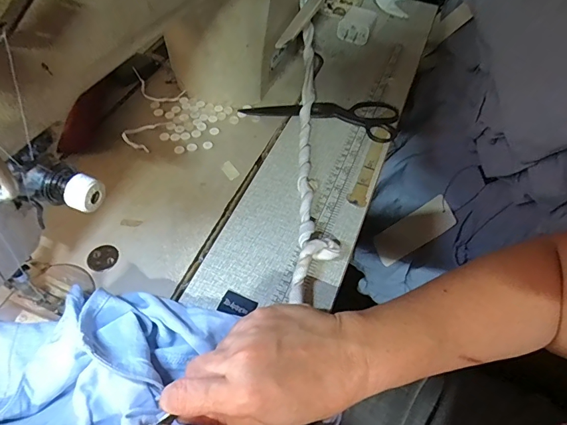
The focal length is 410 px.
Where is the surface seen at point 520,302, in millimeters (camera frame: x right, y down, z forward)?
(171, 65, 295)

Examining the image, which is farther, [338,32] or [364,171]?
[338,32]

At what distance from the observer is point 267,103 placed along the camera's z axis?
465 millimetres

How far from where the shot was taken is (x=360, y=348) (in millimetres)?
258

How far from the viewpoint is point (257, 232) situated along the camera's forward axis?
360mm

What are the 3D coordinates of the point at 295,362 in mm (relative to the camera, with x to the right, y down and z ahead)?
(7, 89, 242)

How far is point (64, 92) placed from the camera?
0.213 meters

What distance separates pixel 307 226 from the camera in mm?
351

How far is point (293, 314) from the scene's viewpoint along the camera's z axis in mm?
268

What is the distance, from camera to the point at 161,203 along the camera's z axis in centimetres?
37.4

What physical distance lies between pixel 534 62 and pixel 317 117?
25.2 centimetres

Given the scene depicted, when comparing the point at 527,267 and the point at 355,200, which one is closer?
the point at 527,267

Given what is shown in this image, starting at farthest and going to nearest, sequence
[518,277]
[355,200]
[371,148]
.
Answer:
[371,148], [355,200], [518,277]

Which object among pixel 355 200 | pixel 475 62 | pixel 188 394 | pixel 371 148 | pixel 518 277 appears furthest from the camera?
pixel 475 62

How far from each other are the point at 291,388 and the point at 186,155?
0.259 metres

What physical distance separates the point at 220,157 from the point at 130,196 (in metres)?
0.095

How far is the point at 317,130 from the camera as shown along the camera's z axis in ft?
1.440

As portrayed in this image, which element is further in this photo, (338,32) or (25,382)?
(338,32)

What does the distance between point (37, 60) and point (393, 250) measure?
486 mm

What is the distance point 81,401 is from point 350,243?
0.230 metres

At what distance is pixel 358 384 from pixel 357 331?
0.105 ft

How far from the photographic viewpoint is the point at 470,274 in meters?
0.310

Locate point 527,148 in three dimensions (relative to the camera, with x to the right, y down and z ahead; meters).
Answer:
(0.277, -0.073, 0.462)
